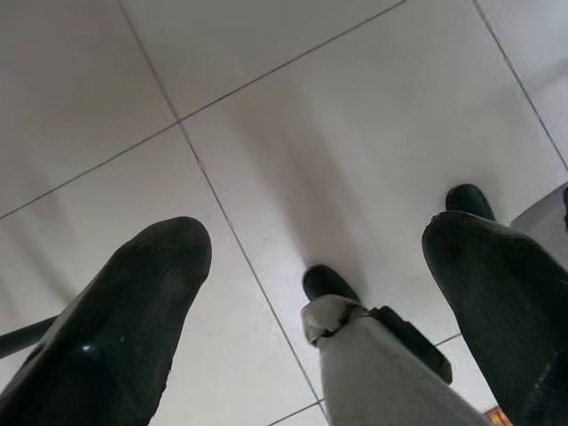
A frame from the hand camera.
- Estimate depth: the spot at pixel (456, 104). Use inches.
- roughly 25.1 in
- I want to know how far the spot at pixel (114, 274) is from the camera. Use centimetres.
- roughly 6.8 cm
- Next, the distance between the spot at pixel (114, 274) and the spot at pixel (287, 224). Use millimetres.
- roughly 570 mm
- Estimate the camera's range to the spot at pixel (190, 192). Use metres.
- roughly 0.650 m
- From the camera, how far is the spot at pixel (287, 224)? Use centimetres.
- roughly 63.7 cm
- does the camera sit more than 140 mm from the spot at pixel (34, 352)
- nope
